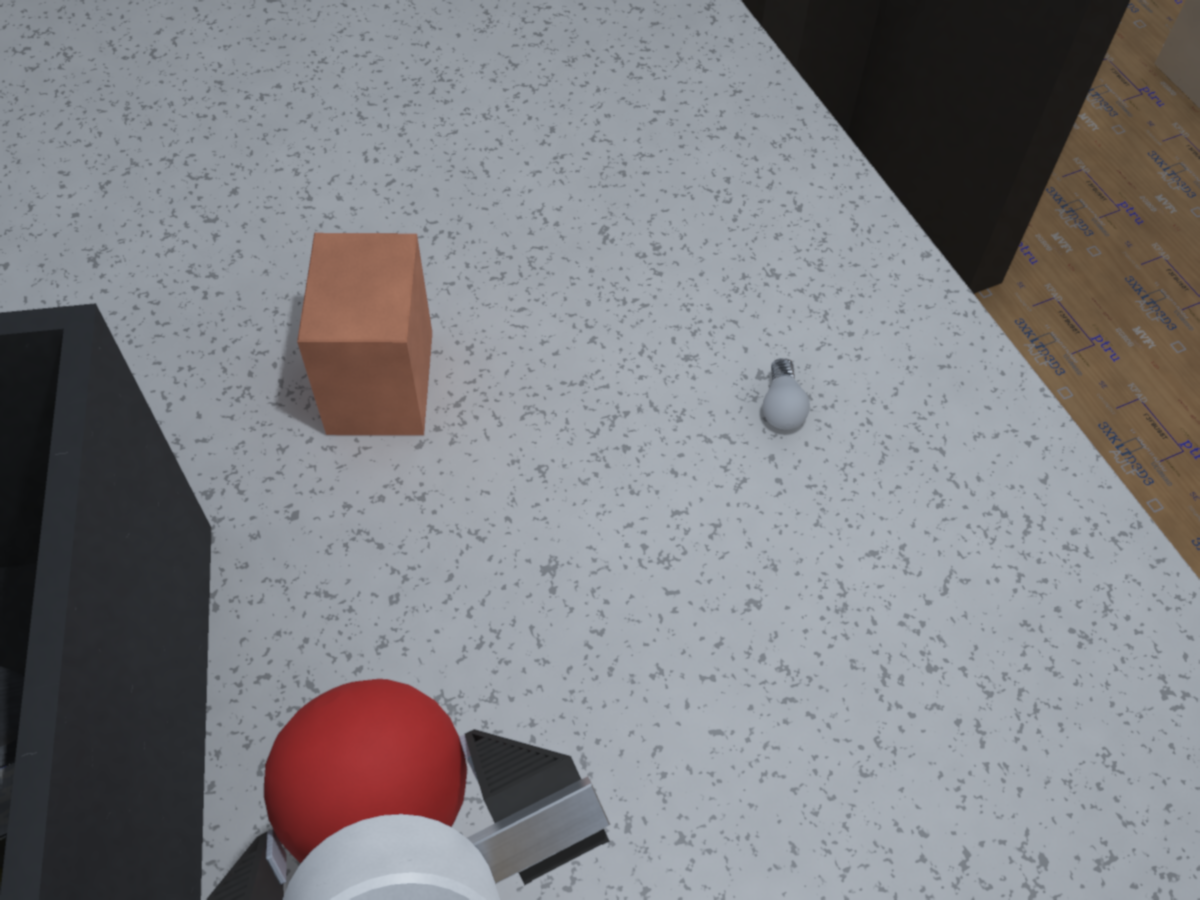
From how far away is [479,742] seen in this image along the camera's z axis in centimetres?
40.1

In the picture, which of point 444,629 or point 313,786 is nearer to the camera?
point 313,786

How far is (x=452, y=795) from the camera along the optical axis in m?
0.402

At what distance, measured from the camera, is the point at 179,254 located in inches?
26.92

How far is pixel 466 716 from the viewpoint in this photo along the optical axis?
0.544 metres

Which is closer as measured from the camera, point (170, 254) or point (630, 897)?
point (630, 897)

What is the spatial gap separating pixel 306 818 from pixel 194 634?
0.178m

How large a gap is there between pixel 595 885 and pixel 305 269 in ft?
1.199

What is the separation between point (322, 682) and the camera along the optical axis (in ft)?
1.809

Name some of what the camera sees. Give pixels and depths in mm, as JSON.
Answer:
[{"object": "box", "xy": [367, 333], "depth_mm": 558}]

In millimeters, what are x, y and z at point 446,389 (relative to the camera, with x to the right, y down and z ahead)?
(-80, -31, 638)

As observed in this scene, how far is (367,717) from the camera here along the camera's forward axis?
1.295 feet

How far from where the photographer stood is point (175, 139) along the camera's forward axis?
0.731m

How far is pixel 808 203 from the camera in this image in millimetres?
713

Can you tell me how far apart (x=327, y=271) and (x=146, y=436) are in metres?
0.125

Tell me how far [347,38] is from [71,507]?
47.2cm

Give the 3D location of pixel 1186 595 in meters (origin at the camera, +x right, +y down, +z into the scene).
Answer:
(0.278, 0.069, 0.582)

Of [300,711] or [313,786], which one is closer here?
[313,786]
